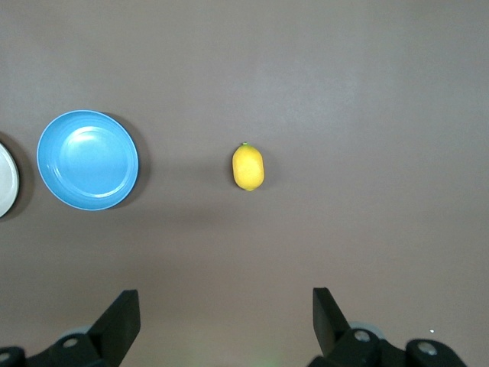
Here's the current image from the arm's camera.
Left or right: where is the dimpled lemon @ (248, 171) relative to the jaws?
Right.
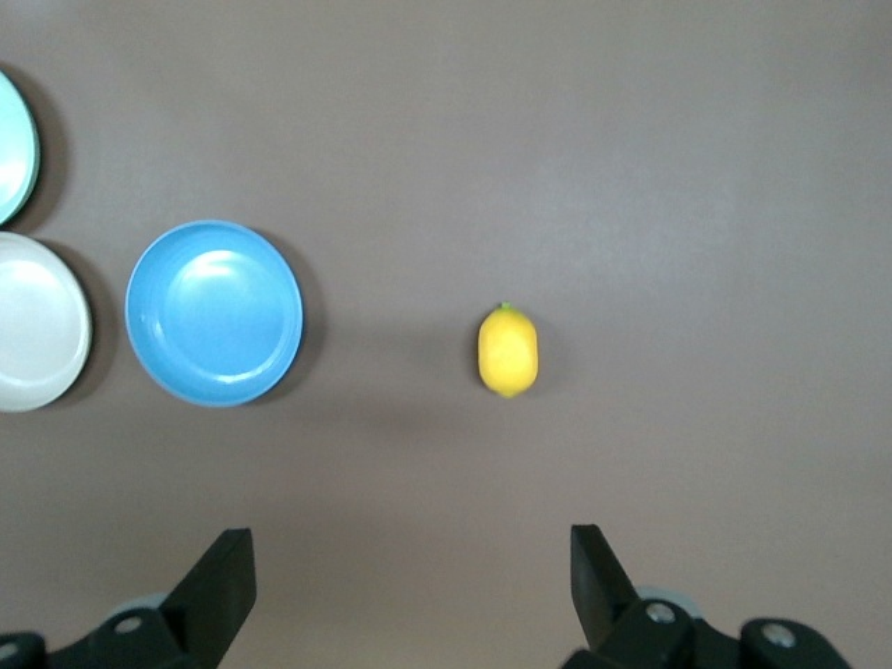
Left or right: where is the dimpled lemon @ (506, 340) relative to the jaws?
Right.
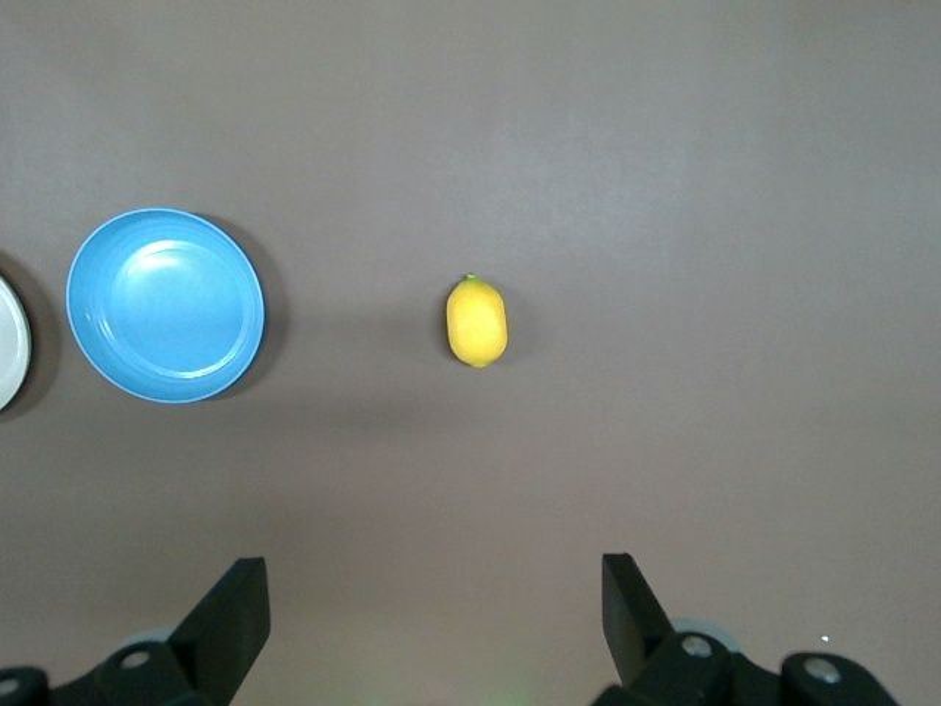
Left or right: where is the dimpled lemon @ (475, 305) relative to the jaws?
Right.
